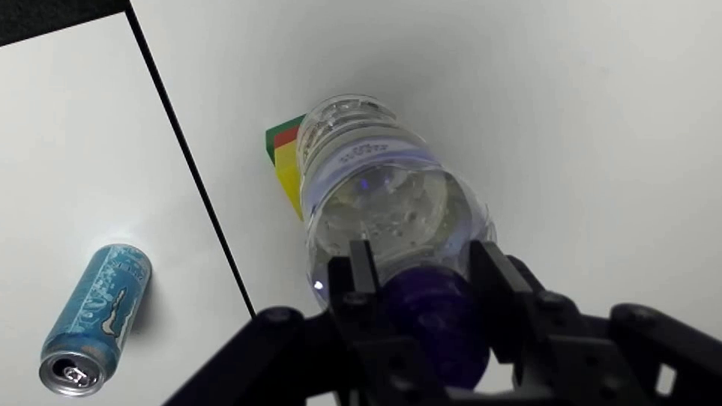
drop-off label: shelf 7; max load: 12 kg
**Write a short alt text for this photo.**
A black gripper holds a clear bottle with a purple cap above a white surface, with a drink can off to the left.

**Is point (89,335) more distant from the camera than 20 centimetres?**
yes

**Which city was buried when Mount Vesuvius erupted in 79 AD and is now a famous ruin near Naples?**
Pompeii was buried by that eruption.

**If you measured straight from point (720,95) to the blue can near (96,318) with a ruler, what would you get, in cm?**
67.4

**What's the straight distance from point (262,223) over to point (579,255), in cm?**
39.5

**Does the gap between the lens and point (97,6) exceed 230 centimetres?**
no

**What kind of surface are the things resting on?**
They are on a smooth white surface with a dark line running across it.

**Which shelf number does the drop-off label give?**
Shelf 7

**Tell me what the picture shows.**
It shows a robot-style gripper around the purple top of a clear plastic bottle, with a colourful object partly hidden behind it and a blue can nearby.

